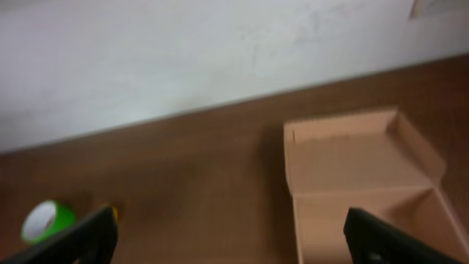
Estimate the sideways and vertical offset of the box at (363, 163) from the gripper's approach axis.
right by 21.0 cm; down by 13.5 cm
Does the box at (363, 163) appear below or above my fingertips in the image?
above
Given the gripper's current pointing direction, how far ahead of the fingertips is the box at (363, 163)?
25.4 cm
